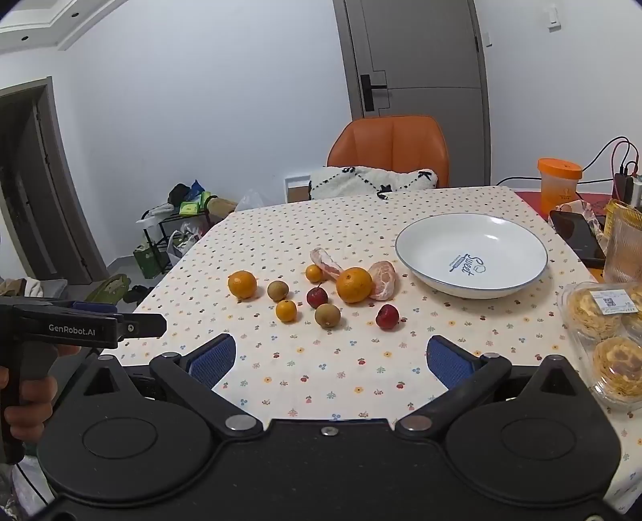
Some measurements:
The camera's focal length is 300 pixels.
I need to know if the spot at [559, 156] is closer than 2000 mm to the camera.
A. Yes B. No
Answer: A
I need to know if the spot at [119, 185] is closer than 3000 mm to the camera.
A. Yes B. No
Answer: A
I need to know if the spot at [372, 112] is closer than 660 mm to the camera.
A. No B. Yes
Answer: A
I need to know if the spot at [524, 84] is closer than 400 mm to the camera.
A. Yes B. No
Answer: B
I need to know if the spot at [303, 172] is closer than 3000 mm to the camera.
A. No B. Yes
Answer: B
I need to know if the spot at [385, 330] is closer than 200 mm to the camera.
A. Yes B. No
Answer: B
